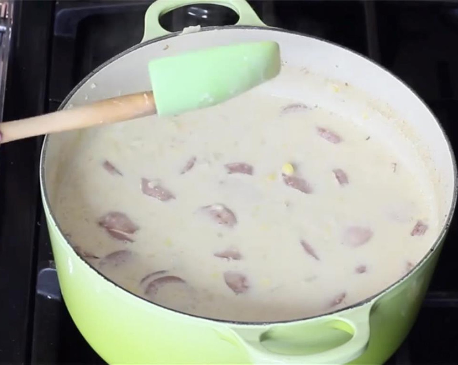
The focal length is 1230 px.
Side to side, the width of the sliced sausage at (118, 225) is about 1 inch.
